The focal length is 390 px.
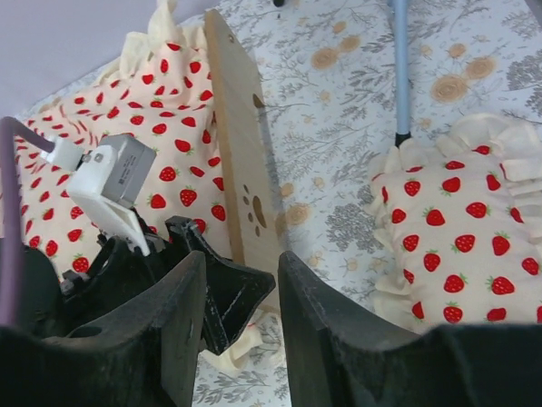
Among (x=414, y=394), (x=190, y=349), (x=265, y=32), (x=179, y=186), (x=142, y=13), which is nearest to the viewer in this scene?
(x=414, y=394)

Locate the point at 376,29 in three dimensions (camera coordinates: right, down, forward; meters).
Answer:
(0.148, -0.246, 0.569)

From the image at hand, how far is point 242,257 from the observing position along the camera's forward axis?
1.163ft

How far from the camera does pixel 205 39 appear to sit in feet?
1.699

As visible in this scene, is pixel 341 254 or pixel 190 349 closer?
pixel 190 349

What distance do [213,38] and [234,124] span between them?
0.124 m

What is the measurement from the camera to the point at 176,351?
86mm

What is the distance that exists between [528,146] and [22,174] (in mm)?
576

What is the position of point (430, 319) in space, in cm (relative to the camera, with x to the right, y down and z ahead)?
(14.9, 10.9, 37.6)

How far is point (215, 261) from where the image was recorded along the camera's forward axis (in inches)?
10.74

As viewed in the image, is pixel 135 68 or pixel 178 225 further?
pixel 135 68

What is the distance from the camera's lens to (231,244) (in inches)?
14.31

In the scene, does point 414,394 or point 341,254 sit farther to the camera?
point 341,254

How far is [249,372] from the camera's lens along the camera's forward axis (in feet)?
1.537

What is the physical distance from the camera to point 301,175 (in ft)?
1.752

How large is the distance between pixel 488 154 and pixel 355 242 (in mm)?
165

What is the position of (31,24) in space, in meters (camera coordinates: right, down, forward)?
(-0.448, -0.335, 0.703)

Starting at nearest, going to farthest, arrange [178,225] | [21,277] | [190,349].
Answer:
[190,349] < [21,277] < [178,225]

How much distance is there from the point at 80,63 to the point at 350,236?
689 millimetres

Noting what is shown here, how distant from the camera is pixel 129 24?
0.750m

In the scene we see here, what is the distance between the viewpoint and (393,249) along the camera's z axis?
0.417 m

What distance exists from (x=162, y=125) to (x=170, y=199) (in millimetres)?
93

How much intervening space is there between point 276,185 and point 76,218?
0.260 m
